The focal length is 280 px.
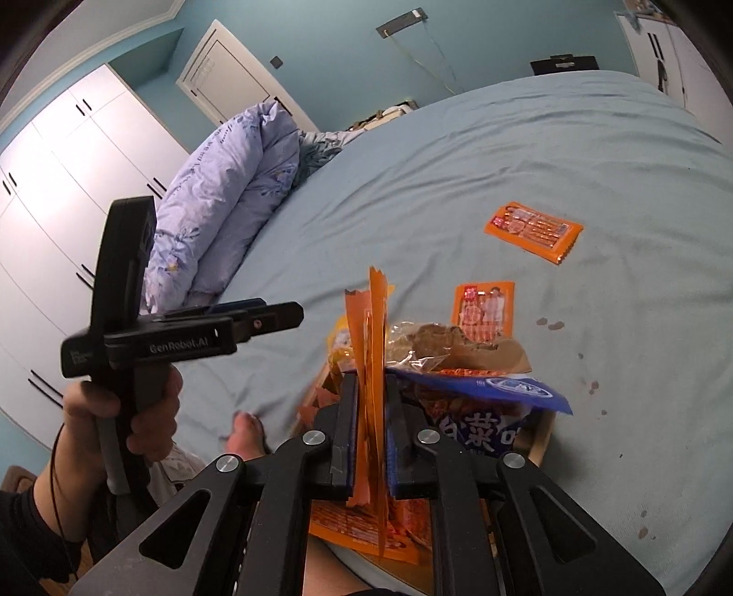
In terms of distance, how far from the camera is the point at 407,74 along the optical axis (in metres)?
1.34

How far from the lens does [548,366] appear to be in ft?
0.53

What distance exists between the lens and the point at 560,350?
0.16 m

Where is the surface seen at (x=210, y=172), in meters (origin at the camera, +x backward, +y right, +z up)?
(-0.713, -0.476, 0.430)

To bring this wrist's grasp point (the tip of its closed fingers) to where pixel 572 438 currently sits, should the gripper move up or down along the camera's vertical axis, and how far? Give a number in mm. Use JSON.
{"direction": "down", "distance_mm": 34}

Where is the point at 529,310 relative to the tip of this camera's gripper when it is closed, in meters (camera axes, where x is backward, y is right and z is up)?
(-0.068, 0.123, 0.039)

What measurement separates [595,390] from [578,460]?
0.04 meters

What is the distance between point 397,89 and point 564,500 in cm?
205.7

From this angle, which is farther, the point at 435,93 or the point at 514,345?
the point at 435,93

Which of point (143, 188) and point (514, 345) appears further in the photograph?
point (143, 188)

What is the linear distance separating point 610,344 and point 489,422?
0.368 feet

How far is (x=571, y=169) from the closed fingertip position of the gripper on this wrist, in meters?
0.35

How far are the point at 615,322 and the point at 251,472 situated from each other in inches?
8.47

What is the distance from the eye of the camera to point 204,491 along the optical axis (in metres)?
0.05

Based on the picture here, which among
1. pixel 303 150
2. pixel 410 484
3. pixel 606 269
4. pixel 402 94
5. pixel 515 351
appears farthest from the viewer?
pixel 402 94

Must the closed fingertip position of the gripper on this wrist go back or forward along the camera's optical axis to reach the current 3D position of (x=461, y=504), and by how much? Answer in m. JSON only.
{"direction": "back", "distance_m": 0.079}

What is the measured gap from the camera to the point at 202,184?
0.70 m

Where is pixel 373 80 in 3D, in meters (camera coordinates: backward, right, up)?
(-1.461, 0.042, 1.541)

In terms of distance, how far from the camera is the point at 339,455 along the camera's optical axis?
2.80 inches

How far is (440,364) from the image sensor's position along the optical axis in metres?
0.12

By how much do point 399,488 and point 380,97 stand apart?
2.11 metres

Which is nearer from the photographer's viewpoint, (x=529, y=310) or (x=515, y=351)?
(x=515, y=351)

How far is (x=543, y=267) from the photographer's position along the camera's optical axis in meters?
0.21

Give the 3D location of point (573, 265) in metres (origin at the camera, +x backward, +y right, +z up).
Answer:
(-0.191, 0.170, 0.039)

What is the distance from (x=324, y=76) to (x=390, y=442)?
229.3 cm

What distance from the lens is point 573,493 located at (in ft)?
0.33

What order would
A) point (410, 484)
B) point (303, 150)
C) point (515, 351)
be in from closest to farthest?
point (410, 484) < point (515, 351) < point (303, 150)
